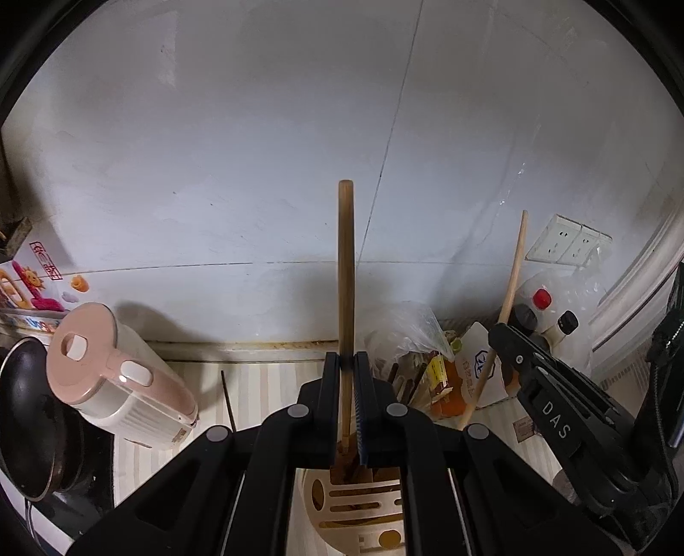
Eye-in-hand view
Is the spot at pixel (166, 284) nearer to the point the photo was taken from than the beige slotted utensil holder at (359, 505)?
no
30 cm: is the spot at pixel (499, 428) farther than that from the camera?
yes
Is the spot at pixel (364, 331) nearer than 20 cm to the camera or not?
no
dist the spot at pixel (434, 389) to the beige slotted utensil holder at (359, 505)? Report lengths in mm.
approx 186 mm
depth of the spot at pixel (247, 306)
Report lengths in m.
It's 0.310 m away.
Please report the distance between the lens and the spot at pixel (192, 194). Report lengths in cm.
I'd say 18.2 cm.
